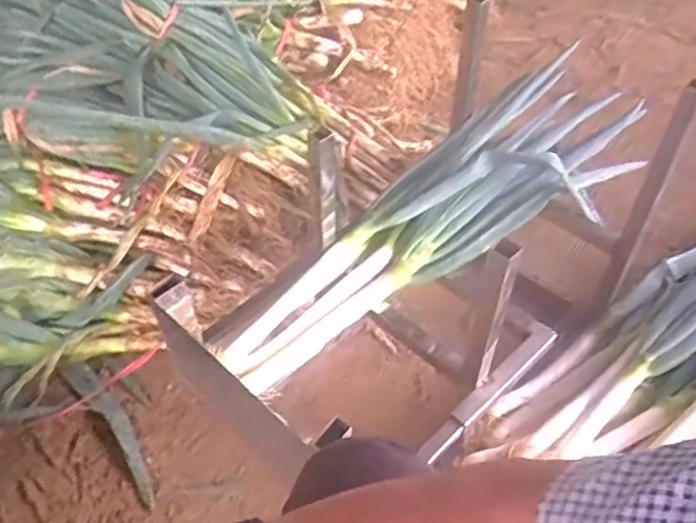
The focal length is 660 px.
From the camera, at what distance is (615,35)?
1.95m

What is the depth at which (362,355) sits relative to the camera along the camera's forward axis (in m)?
1.10

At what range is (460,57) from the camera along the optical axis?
1.83 m

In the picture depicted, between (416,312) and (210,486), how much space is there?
471 mm

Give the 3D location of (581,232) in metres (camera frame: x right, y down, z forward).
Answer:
(0.388, -0.048, 1.095)

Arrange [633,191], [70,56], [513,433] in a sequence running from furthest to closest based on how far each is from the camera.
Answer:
[633,191], [70,56], [513,433]

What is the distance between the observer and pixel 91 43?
113.4 centimetres

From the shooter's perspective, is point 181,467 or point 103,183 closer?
point 181,467

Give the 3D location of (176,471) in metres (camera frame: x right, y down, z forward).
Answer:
(-0.248, 0.305, 0.955)

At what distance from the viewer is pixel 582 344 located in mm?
1029

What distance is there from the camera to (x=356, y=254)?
0.95 m

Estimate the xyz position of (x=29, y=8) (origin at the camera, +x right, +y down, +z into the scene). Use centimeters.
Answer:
(-57.8, -45.8, 119.5)

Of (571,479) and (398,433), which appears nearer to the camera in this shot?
(571,479)

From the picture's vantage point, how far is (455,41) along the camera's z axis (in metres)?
1.82

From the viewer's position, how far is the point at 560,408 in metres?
0.94

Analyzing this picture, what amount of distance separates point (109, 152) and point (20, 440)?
50.4cm

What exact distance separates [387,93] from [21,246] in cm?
83.2

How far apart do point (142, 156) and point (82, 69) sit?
0.18 meters

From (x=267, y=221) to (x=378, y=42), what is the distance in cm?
58.0

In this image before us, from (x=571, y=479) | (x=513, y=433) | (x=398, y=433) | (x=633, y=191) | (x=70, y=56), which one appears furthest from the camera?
(x=633, y=191)

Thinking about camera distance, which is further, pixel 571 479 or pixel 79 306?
pixel 79 306

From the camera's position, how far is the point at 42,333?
3.425ft

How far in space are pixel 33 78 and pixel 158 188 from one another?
31.7cm
